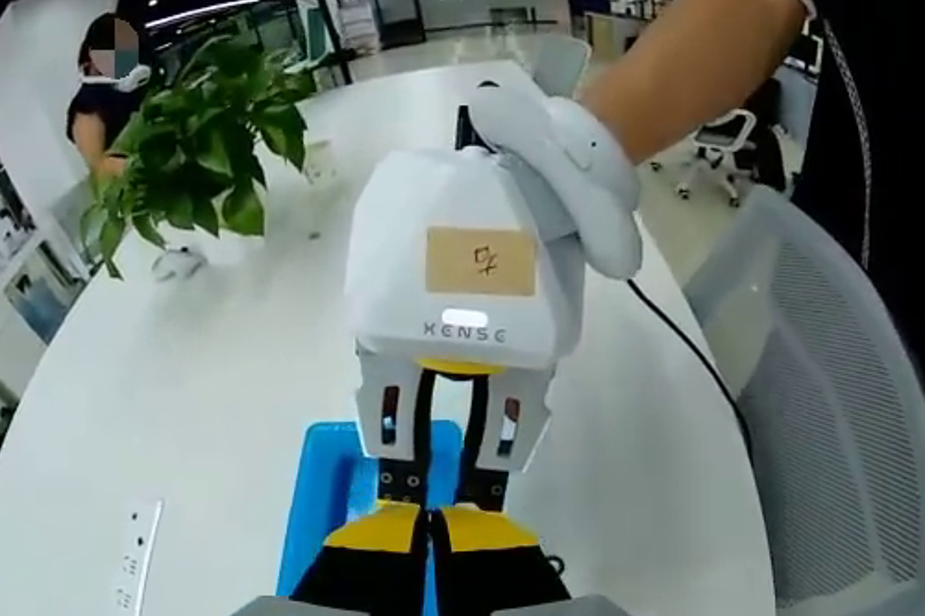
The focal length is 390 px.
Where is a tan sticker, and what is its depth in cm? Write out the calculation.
Location: (470, 259)
Endpoints: (426, 259), (535, 264)
Apparent size = √((535 - 426)² + (264 - 259)²) = 109 px
Real size ≈ 2.6 cm
Depth = focal length × real size / apparent size = 390 × 2.6 / 109 = 9.3 cm
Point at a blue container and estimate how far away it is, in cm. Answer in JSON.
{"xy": [335, 494], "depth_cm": 29.9}
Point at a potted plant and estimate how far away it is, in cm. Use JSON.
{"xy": [191, 176], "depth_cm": 39.6}
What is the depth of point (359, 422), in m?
0.167
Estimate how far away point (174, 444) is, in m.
0.362
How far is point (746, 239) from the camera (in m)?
0.287
